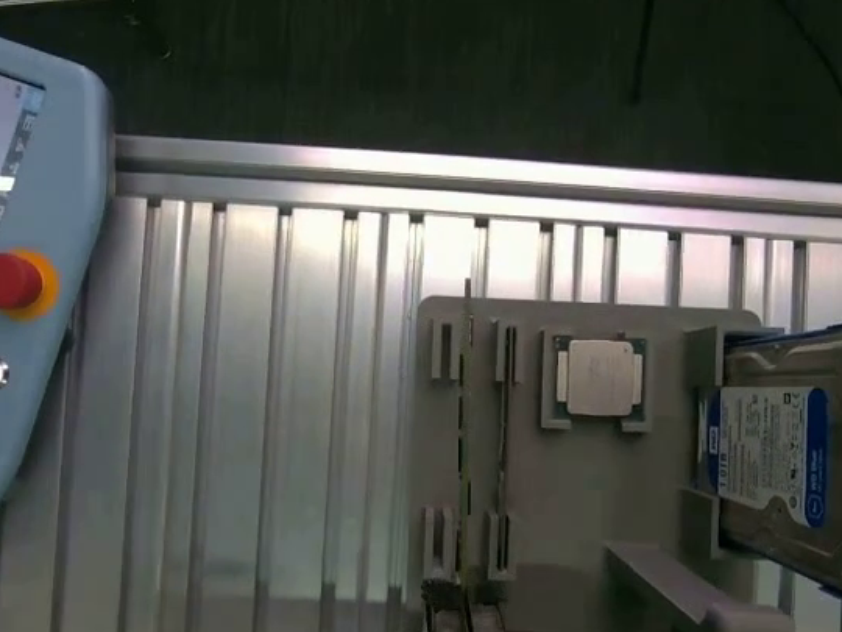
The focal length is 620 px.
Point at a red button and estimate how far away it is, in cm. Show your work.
Pixel: (5, 280)
Opposite edges: (7, 253), (7, 309)
Size in the image = 309 - 253 = 56 px
Real size ≈ 2.8 cm
Distance from the camera = focal length · real size / size in the image = 620 · 2.8 / 56 = 31.0 cm
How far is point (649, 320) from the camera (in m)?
0.369
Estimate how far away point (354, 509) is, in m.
0.367
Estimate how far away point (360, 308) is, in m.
0.371
